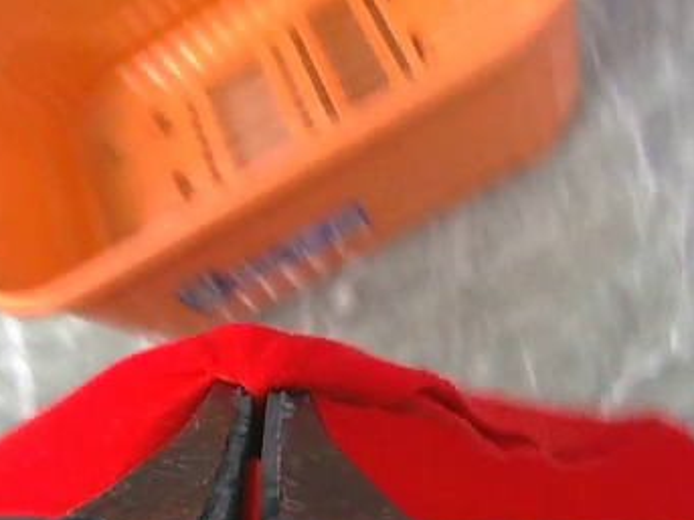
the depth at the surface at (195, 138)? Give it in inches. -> 23.5 inches
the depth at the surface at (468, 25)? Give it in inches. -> 21.3 inches
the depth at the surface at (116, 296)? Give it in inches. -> 16.7 inches
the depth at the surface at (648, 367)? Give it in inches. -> 17.7 inches
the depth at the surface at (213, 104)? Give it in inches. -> 23.7 inches
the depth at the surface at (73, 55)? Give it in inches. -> 23.4 inches
